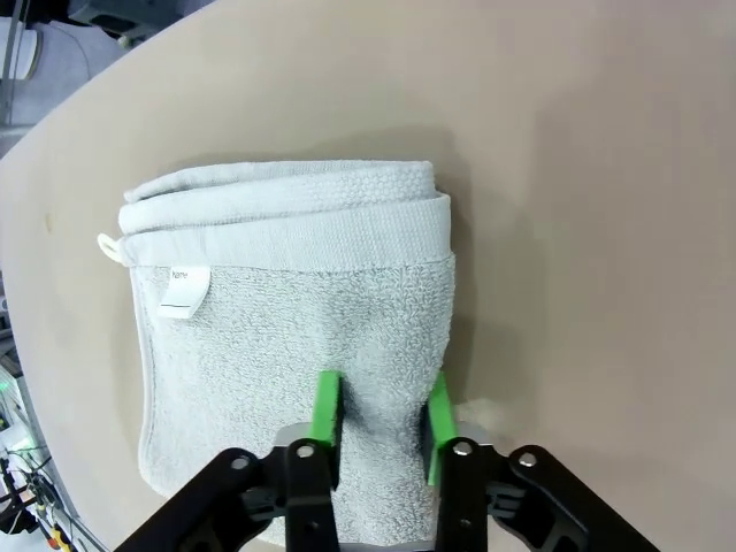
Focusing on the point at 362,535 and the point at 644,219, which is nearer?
the point at 644,219

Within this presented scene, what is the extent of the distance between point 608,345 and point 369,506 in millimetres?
108

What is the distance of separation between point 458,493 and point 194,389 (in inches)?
5.71

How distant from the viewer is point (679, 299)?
0.112 meters

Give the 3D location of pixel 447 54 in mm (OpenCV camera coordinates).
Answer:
(28, -81, 131)

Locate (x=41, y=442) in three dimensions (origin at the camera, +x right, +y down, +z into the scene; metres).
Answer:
(-1.146, 0.553, 1.060)

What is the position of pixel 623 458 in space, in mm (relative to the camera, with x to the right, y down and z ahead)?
(98, 67, 129)

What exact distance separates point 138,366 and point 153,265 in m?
0.116

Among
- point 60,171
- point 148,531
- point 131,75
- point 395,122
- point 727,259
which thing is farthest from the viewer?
point 60,171

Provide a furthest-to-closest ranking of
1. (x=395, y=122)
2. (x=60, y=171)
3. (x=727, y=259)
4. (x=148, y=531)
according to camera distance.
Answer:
1. (x=60, y=171)
2. (x=395, y=122)
3. (x=727, y=259)
4. (x=148, y=531)

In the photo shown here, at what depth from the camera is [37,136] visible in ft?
0.972

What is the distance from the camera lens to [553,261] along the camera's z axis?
5.13 inches

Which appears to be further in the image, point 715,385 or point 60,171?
point 60,171

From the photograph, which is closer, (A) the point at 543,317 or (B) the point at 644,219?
(B) the point at 644,219

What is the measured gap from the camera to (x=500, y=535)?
6.38 inches

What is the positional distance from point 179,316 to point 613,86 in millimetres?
191

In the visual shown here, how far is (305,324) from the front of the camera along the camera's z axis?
0.476 feet

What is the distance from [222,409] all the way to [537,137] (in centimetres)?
17.0

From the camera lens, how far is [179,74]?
190mm

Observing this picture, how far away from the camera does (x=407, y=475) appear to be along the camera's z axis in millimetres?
141

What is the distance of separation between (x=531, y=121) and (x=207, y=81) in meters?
0.154

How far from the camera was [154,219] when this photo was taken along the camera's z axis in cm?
17.9

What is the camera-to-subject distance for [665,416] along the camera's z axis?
0.120m
